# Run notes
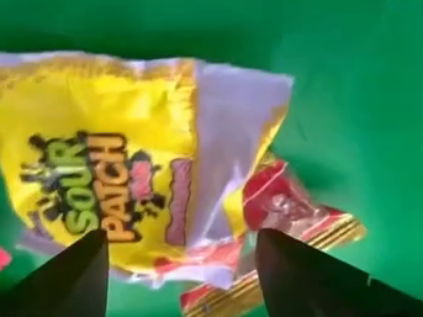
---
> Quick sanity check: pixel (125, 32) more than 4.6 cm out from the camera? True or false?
True.
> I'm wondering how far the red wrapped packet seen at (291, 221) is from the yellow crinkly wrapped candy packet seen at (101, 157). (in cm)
6.1 cm.
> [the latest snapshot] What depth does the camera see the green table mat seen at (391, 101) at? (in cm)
11.0 cm.
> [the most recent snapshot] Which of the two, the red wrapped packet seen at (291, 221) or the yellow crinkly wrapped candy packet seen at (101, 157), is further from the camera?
The red wrapped packet.
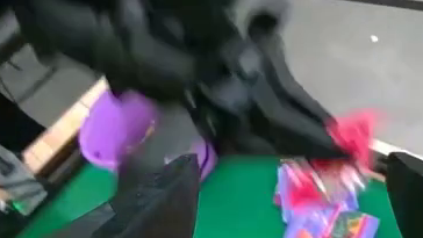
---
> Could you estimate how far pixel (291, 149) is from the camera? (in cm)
22.0 cm.
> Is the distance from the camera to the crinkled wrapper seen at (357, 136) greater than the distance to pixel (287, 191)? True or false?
False.
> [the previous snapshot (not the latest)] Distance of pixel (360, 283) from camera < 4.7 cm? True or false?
False.
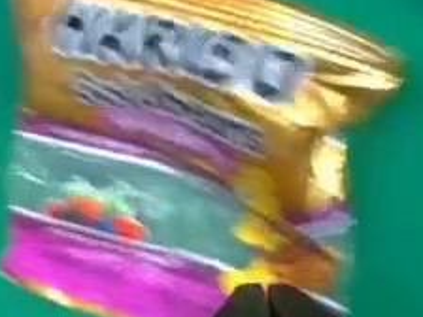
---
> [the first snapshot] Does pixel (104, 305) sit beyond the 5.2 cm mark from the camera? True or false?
True.
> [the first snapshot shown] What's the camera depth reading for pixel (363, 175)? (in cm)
12.9 cm.
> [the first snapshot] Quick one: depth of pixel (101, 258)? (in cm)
8.8 cm.
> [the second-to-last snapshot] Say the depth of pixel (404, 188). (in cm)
9.0 cm.
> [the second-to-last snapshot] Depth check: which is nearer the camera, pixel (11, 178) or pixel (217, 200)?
Pixel (217, 200).
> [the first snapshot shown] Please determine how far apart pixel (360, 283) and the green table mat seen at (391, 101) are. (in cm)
5.3 cm.
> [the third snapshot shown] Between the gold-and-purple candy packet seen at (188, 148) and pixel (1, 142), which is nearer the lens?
The gold-and-purple candy packet seen at (188, 148).
